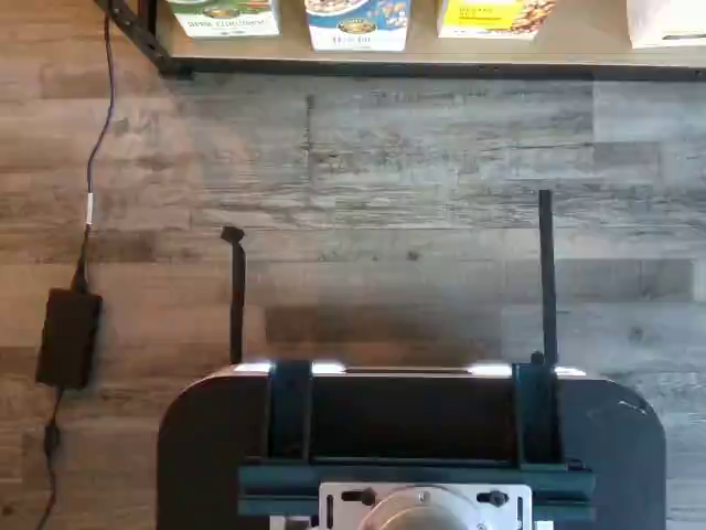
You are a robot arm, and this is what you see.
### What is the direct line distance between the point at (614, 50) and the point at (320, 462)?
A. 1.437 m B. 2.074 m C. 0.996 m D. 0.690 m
D

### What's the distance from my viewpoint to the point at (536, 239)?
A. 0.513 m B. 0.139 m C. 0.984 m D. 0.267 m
C

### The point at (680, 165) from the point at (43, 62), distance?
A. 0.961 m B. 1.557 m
A

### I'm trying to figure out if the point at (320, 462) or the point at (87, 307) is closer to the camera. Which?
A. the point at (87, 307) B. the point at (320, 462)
B

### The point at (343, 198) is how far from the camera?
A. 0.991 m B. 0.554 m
A

